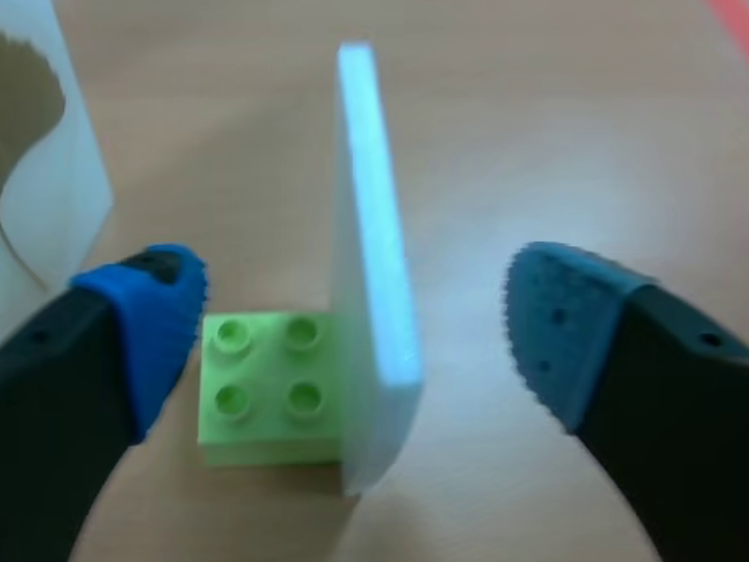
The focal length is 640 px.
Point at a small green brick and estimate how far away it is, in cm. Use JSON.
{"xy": [271, 385], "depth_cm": 14.4}
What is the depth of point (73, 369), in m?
0.093
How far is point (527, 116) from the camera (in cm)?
22.6
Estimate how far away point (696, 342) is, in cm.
8.7
